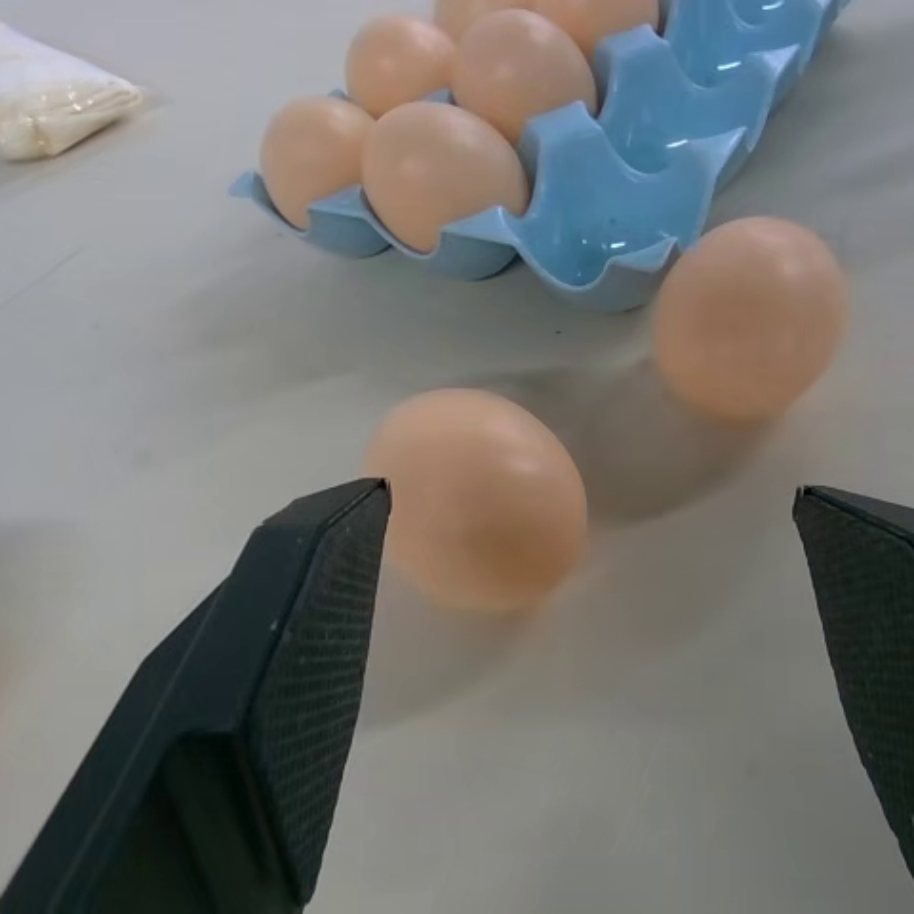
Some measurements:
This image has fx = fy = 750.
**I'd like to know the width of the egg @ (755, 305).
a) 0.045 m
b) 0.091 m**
a

